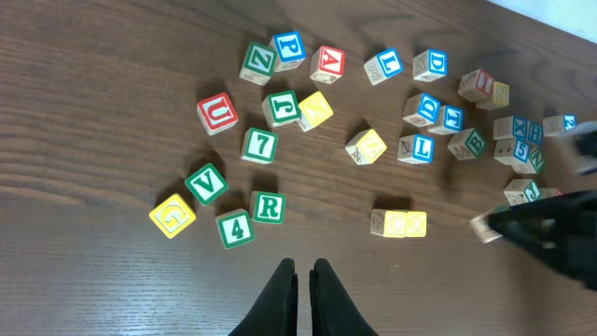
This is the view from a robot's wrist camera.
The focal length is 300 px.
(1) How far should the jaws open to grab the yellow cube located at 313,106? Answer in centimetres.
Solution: It's about 3.7 centimetres across.
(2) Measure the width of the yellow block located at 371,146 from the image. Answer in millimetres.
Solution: About 28 millimetres.
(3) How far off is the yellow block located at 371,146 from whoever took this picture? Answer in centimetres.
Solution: Around 34.8 centimetres.
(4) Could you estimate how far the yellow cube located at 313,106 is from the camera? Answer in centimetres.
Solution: Maybe 32.6 centimetres.
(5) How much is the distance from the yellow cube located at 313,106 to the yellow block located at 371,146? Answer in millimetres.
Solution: 81 millimetres or so.
